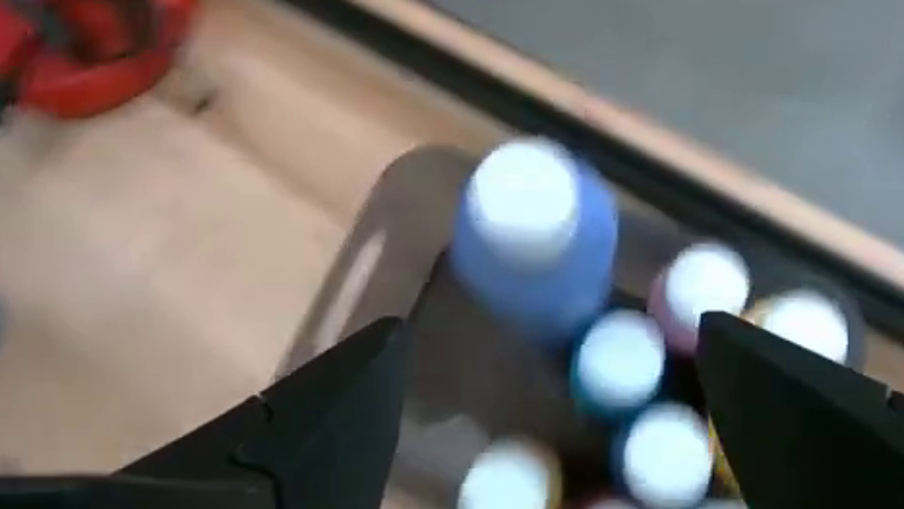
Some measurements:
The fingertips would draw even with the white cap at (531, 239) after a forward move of 48 millimeters.
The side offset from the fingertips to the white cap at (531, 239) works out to 4 millimeters to the left.
